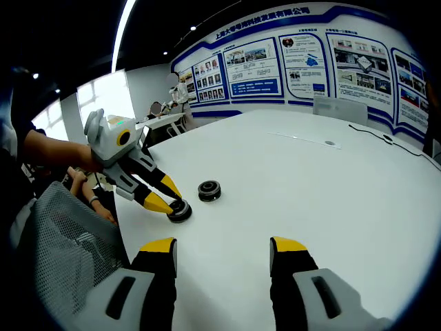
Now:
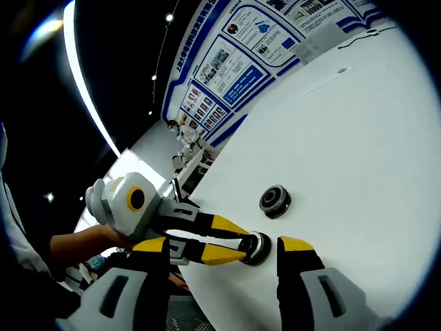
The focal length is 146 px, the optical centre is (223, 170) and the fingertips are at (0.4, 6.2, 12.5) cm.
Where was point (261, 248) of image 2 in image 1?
[183, 212]
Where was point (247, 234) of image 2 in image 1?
[180, 198]
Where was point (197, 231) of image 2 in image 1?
[149, 180]
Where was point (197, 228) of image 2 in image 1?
[150, 178]
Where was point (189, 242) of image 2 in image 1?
[141, 185]
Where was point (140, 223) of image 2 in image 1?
[114, 156]
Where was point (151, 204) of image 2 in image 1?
[128, 146]
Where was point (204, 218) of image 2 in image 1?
[158, 173]
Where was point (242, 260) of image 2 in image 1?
[168, 214]
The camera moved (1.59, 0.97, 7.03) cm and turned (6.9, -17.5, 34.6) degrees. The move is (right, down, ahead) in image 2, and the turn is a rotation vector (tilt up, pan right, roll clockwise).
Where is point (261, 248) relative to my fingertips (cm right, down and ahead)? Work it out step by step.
Same point in image 1: (183, 212)
Lens distortion: too large to triangulate
Depth ≈ 13.8 cm
Right of the camera ≈ 4.1 cm
Down from the camera ≈ 8.3 cm
Offset = (right, down, depth) - fingertips = (4.1, 8.3, 13.8) - (0.4, 6.2, 12.5) = (3.7, 2.1, 1.3) cm
Between the fingers? no
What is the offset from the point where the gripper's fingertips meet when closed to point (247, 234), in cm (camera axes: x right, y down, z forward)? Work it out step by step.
Same point in image 1: (180, 198)
Lens distortion: too large to triangulate
Depth ≈ 16.0 cm
Right of the camera ≈ 2.9 cm
Down from the camera ≈ 7.5 cm
Offset = (right, down, depth) - fingertips = (2.9, 7.5, 16.0) - (0.4, 6.2, 12.5) = (2.5, 1.3, 3.5) cm
Between the fingers? no
